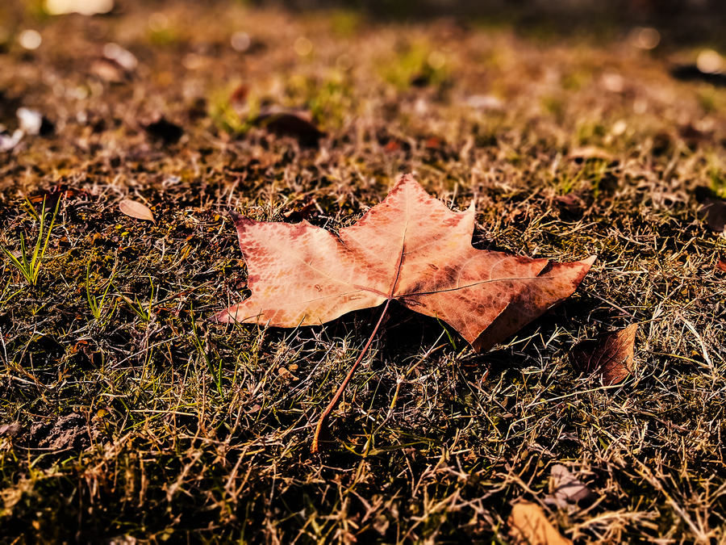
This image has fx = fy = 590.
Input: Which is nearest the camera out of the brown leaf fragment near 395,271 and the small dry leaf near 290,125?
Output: The brown leaf fragment sits closer.
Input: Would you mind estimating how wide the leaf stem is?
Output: 0.3cm
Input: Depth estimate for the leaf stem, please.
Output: That's 22.4cm.
